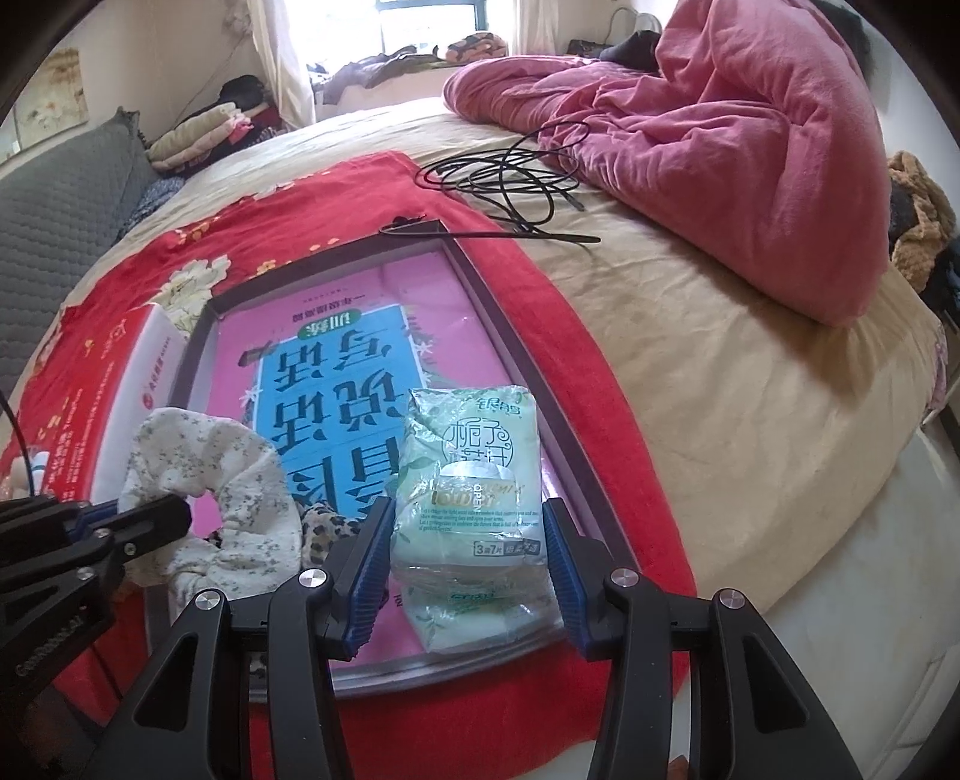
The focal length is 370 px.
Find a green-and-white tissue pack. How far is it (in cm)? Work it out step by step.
Position in the image: (468, 531)
Endpoints: (397, 496), (541, 492)
Apparent span = sqrt((541 - 397)^2 + (496 - 492)^2) = 144 px
True span: about 4.7 cm
Depth = focal length * true span / apparent span = 370 * 4.7 / 144 = 12.1 cm
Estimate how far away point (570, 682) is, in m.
0.122
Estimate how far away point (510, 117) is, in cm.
61.8
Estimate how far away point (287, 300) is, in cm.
28.0
